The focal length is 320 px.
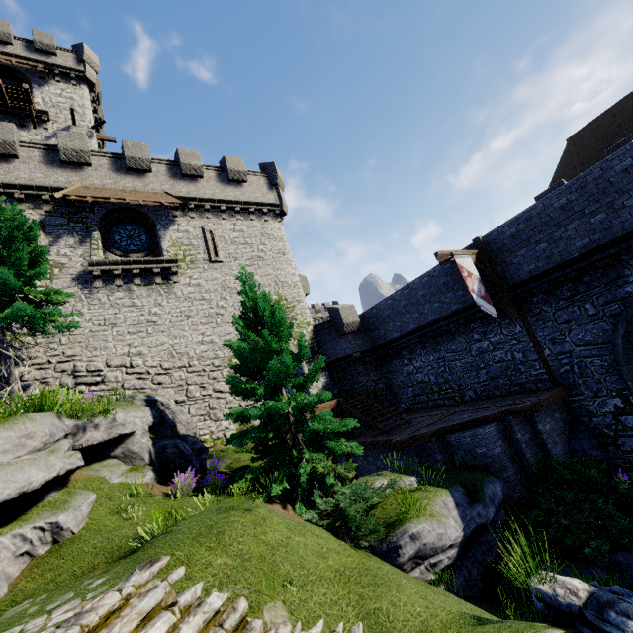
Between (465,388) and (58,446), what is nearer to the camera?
(58,446)

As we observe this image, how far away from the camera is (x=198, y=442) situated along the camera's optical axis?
442 inches

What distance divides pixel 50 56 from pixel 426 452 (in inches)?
1487

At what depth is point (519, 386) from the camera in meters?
14.2

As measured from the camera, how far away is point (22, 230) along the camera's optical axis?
11.4m

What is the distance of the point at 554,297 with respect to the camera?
494 inches

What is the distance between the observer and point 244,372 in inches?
428

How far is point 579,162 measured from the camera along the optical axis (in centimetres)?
3344

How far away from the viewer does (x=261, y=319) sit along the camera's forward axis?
35.2 ft

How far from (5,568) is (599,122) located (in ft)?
167

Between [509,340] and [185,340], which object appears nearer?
[509,340]

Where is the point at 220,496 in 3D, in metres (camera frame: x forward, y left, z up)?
(8.09, 2.46, -4.59)

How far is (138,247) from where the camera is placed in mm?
18375

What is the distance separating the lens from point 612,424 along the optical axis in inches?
459

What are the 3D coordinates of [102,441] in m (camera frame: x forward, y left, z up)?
(8.41, 5.69, -3.33)

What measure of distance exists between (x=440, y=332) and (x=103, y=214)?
19511 millimetres

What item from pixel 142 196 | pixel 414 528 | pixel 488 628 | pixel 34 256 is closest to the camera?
pixel 488 628

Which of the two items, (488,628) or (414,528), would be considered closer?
(488,628)

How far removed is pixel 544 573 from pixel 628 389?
9719 mm

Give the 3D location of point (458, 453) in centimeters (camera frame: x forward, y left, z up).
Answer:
(1148, -515, -497)

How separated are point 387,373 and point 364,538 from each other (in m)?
15.1

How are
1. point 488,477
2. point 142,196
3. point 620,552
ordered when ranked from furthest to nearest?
1. point 142,196
2. point 488,477
3. point 620,552

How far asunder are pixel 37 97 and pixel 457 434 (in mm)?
34851
